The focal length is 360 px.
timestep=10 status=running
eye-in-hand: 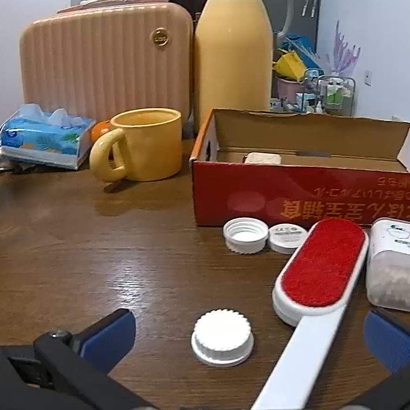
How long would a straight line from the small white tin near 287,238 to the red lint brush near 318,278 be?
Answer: 0.085 m
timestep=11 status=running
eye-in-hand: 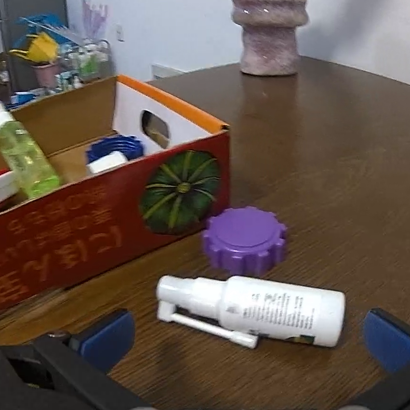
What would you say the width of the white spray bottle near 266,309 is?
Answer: 0.035 m
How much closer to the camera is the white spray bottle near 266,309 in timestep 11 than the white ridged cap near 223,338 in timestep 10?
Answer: 0.052 m
